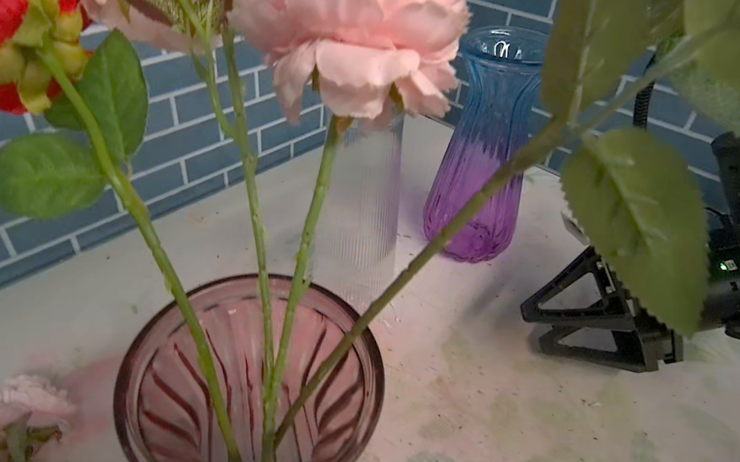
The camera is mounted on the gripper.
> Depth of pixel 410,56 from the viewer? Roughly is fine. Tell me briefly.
Approximately 143 millimetres.
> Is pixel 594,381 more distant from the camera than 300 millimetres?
Yes
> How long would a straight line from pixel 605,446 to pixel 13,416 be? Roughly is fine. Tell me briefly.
457 millimetres
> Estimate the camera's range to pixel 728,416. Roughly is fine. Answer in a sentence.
It's about 437 millimetres away.
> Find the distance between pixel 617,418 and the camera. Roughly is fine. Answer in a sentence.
It's roughly 422 millimetres from the lens.
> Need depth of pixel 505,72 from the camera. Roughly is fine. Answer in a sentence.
I'd say 440 millimetres.
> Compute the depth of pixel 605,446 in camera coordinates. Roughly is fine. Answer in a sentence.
The depth is 402 millimetres.
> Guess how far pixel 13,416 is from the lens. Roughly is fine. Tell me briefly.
Estimated at 307 millimetres.
